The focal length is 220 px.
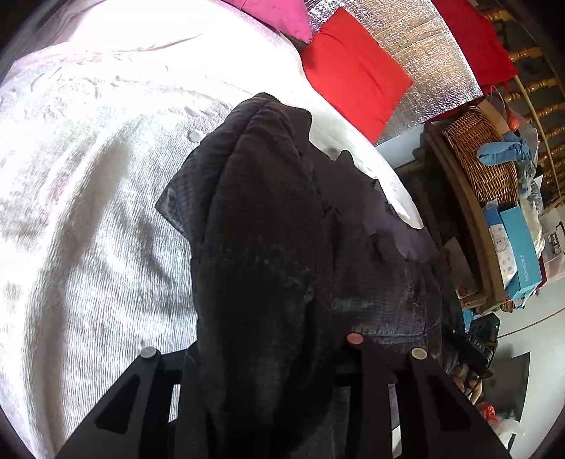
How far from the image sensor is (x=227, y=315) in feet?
0.22

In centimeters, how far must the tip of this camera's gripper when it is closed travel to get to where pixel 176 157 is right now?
13.9

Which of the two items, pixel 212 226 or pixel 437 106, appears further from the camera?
pixel 437 106

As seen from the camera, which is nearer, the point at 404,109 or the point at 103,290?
the point at 103,290

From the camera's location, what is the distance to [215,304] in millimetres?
69

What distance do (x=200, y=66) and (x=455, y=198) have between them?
864 millimetres

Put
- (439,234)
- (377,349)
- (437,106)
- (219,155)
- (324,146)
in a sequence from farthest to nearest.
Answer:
(439,234) → (437,106) → (324,146) → (219,155) → (377,349)

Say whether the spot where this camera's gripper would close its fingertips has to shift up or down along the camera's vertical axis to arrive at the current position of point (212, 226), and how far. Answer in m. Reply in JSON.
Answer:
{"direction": "up", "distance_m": 0.041}

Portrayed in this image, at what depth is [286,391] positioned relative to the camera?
0.204 ft

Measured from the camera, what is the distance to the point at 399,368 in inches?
2.46

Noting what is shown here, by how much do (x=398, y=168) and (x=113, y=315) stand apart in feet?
4.46

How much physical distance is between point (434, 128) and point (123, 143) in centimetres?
101.7

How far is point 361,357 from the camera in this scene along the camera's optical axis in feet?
0.23

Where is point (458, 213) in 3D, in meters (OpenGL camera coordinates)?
(0.665, 0.114, -0.609)

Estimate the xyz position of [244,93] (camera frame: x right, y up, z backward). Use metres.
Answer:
(-0.056, 0.222, -0.264)

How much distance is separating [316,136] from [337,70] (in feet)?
1.37

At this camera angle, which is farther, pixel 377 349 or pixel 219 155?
pixel 219 155

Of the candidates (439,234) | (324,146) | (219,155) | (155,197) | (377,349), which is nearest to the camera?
(377,349)

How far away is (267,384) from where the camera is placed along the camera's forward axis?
6.1 cm

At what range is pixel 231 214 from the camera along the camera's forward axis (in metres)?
0.08

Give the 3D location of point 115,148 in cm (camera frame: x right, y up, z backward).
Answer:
(-12.9, 7.4, -11.9)

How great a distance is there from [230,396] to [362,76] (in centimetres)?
86.5

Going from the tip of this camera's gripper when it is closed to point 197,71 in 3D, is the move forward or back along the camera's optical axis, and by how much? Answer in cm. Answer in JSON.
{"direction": "forward", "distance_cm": 9.2}

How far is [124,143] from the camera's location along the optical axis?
126 mm

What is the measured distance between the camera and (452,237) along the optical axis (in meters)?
0.77

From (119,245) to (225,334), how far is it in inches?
3.64

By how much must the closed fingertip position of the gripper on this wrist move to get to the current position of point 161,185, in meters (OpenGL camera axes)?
(-0.088, 0.077, -0.007)
